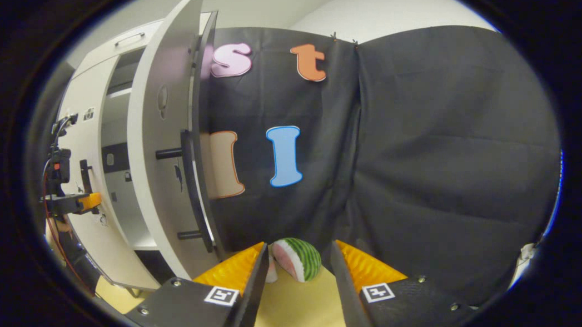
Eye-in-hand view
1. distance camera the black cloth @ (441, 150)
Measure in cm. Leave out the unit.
44.1
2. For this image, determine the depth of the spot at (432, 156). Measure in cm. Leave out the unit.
47.3
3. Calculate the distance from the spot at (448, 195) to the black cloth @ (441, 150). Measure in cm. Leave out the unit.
17.6
